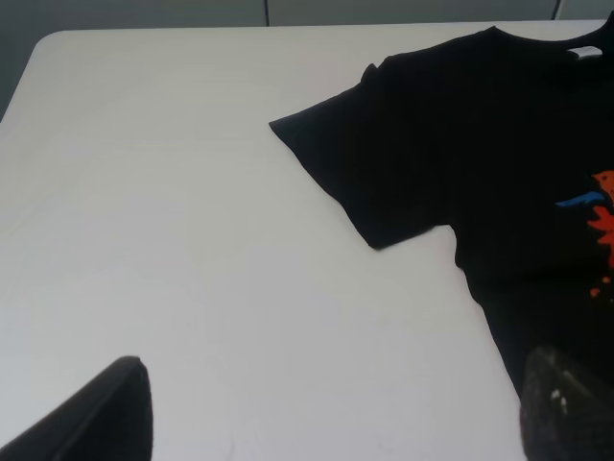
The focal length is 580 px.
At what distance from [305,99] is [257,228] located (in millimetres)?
170

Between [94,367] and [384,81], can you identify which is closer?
[94,367]

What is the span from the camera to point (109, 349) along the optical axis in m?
0.418

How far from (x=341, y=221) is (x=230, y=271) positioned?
103mm

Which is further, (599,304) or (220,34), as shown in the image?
(220,34)

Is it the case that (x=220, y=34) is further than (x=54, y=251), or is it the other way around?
(x=220, y=34)

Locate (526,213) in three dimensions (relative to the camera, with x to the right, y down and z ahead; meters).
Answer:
(0.178, -0.017, 0.488)

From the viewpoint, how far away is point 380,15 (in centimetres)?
81.3

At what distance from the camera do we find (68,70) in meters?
0.608

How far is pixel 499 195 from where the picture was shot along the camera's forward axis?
0.500 m

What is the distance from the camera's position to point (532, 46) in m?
0.619

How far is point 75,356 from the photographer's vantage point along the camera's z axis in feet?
1.357

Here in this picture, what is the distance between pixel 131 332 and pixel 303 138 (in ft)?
0.789

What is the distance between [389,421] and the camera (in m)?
0.387

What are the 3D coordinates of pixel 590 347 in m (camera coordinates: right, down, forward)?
(0.198, 0.080, 0.418)

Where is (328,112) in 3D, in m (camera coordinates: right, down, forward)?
(0.016, -0.119, 0.573)

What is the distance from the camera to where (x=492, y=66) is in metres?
0.603

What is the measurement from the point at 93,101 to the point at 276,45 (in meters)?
0.201

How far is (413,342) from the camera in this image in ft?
1.391

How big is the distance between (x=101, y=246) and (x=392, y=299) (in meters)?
0.237

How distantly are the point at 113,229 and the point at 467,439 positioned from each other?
31.6cm
